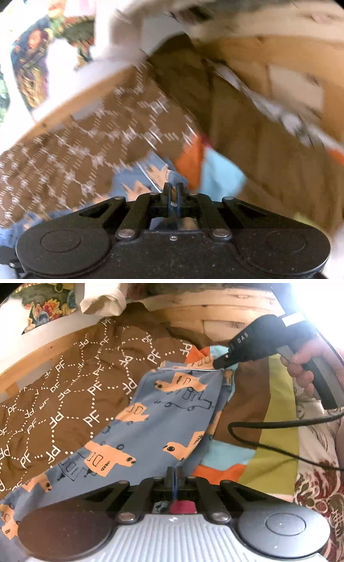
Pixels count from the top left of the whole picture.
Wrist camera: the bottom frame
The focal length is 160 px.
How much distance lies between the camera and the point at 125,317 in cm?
39.1

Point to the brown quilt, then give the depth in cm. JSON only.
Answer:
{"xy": [64, 386], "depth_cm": 30.3}

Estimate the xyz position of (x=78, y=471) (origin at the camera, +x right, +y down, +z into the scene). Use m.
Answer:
(-0.131, 0.055, 0.185)

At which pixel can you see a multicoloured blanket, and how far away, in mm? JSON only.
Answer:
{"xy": [279, 416], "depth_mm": 200}

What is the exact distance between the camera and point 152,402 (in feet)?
0.857

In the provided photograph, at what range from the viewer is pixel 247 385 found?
0.809 feet

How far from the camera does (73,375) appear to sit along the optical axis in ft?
1.122

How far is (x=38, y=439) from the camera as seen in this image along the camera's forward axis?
0.663 ft

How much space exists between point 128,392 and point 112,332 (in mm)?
266

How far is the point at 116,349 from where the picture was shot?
332 millimetres

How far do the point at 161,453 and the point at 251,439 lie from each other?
12.0 cm

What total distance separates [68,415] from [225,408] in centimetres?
26.6

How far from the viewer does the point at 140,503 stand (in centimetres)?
6.9

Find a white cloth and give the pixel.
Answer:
[103, 302]

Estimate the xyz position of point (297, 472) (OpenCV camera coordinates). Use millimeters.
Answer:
(163, 54, 157)

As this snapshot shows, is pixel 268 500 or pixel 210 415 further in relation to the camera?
pixel 210 415

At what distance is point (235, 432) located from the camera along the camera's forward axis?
0.207 m

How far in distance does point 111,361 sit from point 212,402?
9.60 inches

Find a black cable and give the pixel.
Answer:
[268, 446]

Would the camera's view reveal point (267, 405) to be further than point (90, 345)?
No

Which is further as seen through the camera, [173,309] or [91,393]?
[173,309]
